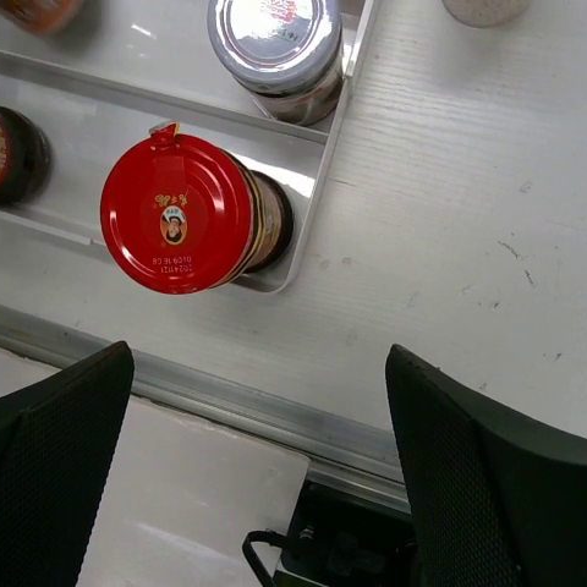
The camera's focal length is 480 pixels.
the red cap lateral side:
Left
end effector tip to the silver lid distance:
14.8 cm
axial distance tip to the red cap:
6.5 cm
